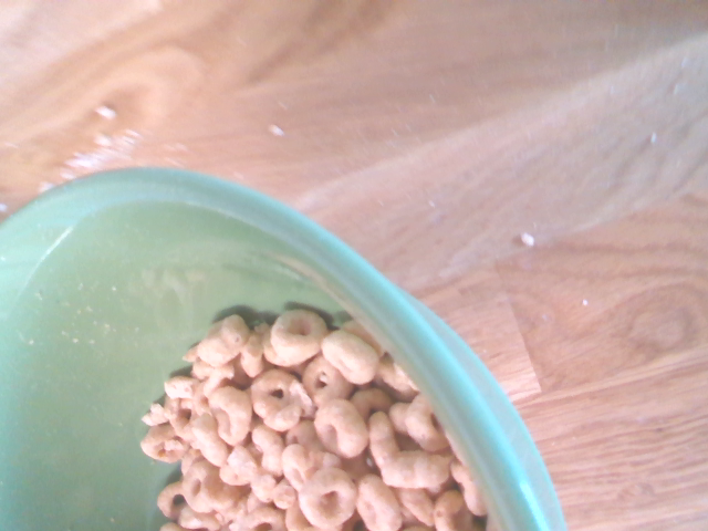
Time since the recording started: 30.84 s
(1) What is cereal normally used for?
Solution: It is normally eaten as a breakfast food or a snack.
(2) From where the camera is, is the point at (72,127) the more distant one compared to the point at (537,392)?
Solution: yes
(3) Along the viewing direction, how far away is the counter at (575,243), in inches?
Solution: 9.2 in
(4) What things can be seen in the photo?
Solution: A green container holding ring-shaped cereal sits on a wood-grain surface with small pale crumbs.
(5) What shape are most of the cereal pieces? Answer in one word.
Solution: Rings
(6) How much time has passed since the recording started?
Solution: 30.84 seconds
